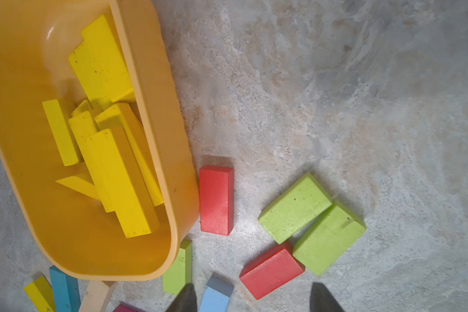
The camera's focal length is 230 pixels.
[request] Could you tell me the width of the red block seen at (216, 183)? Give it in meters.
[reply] 0.032
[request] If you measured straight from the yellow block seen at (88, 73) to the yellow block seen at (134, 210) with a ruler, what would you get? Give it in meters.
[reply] 0.128
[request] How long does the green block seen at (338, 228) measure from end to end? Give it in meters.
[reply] 0.062
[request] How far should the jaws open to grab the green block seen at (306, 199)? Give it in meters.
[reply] 0.031
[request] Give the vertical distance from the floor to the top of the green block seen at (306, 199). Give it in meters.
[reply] 0.015
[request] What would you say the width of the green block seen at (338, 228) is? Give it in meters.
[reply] 0.033
